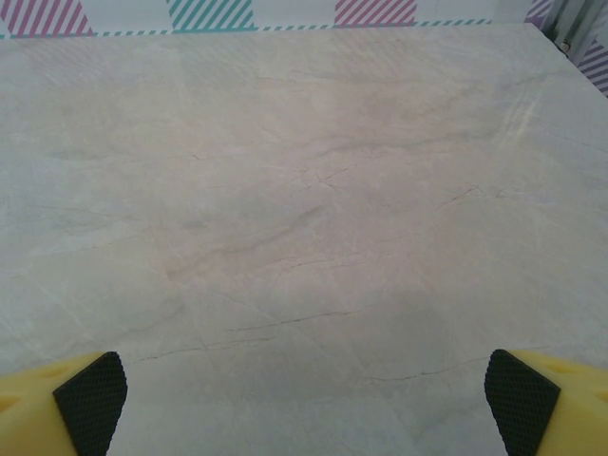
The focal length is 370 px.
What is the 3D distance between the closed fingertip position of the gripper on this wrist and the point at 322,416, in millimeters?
73

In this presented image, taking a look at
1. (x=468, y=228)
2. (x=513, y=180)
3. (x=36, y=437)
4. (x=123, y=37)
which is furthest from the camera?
(x=123, y=37)

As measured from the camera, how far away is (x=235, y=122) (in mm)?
279

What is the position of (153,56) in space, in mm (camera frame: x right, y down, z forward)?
(-135, -160, 344)

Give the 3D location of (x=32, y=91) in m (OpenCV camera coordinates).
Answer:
(-0.223, -0.115, 0.309)

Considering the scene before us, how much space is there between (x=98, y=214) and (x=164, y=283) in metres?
0.070

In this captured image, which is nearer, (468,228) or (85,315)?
(85,315)

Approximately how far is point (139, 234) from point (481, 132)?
0.794ft

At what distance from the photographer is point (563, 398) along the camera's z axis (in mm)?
66

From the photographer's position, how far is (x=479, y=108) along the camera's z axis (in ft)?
0.945

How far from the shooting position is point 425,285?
19.1 centimetres

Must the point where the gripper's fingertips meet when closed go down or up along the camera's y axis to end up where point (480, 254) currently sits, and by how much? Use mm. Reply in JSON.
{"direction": "up", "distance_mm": 22}

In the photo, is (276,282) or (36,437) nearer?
(36,437)

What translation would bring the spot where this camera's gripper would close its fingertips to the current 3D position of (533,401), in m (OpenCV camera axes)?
(0.046, 0.000, -0.018)

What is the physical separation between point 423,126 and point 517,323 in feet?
0.509

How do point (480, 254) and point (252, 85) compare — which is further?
point (252, 85)

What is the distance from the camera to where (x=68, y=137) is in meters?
0.270

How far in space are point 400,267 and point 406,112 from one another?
0.143 m

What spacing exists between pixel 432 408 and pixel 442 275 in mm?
67

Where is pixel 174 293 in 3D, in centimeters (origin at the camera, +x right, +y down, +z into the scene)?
(-6.4, 3.2, 18.9)

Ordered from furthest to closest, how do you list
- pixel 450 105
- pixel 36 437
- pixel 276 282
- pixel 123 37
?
pixel 123 37
pixel 450 105
pixel 276 282
pixel 36 437

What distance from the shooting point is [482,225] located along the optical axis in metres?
0.215

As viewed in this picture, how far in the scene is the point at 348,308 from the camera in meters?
0.183

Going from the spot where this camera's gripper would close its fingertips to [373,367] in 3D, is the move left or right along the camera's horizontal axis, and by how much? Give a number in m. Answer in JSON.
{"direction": "right", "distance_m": 0.031}

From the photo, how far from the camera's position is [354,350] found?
170mm

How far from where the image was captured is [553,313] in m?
0.180

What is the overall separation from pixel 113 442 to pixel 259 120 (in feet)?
0.716
